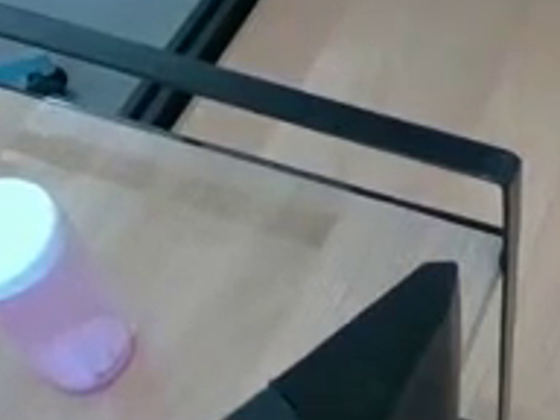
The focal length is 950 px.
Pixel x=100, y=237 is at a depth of 29 centimetres.
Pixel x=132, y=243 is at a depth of 29 centimetres.
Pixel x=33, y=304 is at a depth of 23 centimetres.
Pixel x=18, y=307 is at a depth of 23 centimetres.
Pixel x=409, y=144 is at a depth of 24 centimetres.
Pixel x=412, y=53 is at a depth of 50 centimetres.
